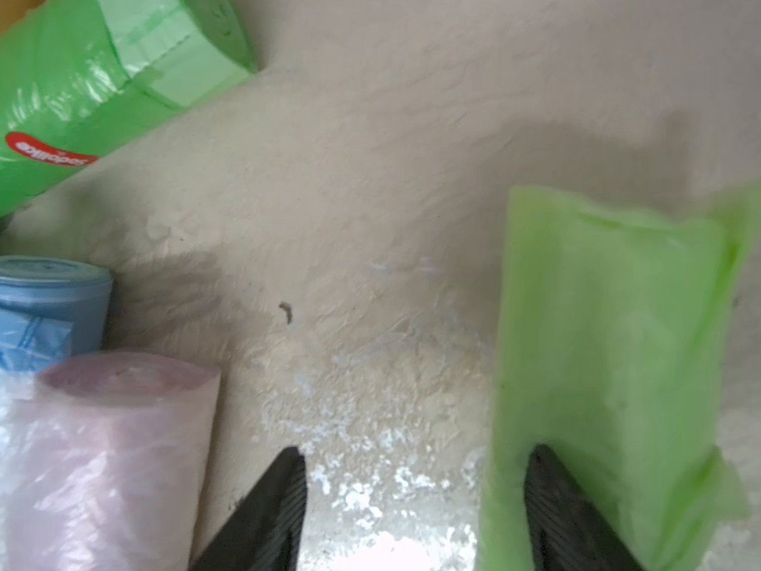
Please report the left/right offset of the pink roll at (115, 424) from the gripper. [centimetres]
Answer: 8.5 cm left
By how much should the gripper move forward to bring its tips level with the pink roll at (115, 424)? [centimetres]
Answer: 2.2 cm
